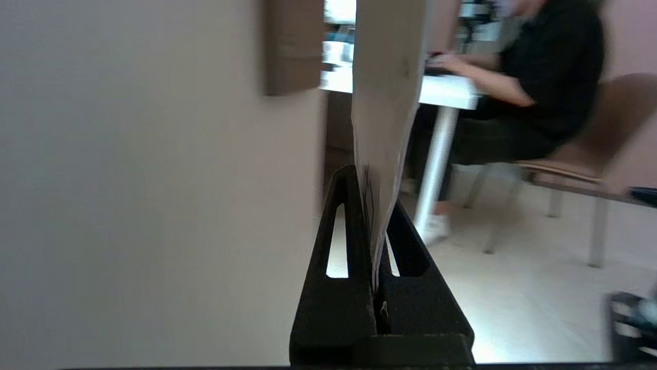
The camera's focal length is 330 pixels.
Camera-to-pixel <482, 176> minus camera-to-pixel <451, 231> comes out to 20.0 inches.
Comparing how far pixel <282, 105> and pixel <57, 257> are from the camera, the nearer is pixel <57, 257>.
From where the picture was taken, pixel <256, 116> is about 11.7 inches away.
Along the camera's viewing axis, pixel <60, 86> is 6.5 inches out.
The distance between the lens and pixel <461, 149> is 48.7 inches.
